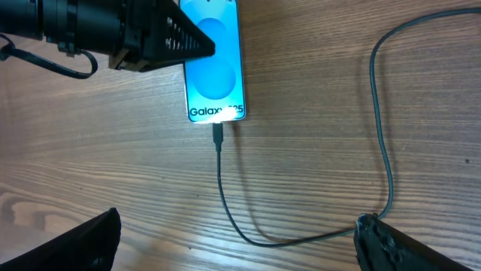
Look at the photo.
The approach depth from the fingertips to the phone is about 0.228 m.
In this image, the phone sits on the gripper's left.
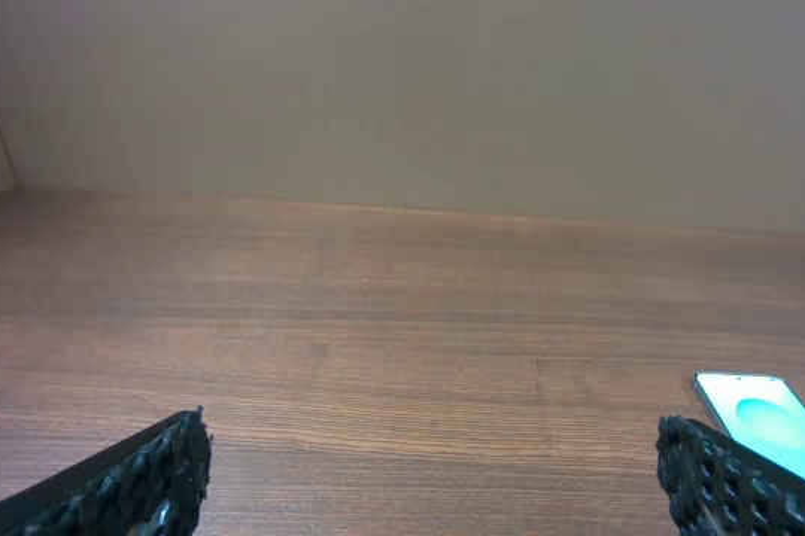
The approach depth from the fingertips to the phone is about 0.196 m.
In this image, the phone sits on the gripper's right.
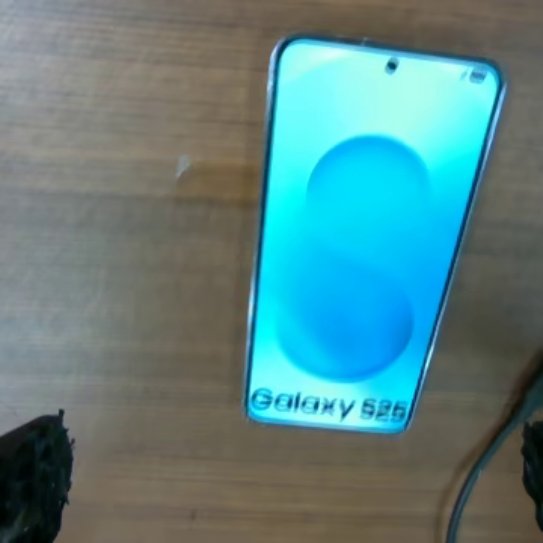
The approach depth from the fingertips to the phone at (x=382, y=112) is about 0.088 m.
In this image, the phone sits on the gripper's right.
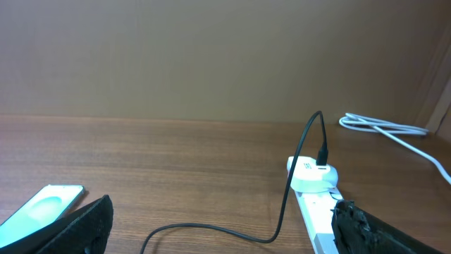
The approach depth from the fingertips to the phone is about 0.194 m.
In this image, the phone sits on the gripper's left.
